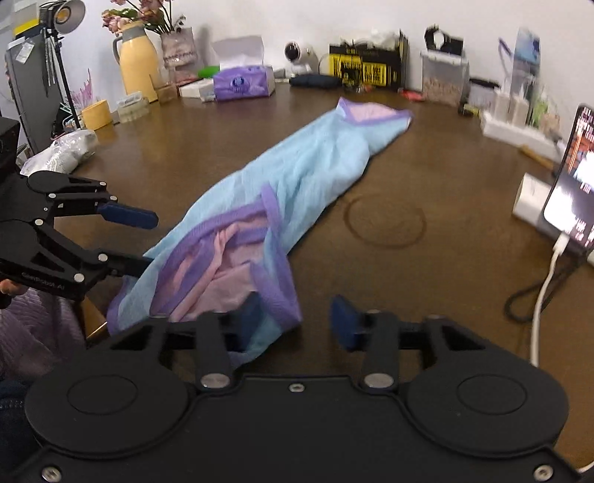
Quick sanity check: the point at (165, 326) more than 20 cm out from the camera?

No.

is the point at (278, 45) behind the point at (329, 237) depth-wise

Yes.

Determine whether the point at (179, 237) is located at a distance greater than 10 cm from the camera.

Yes.

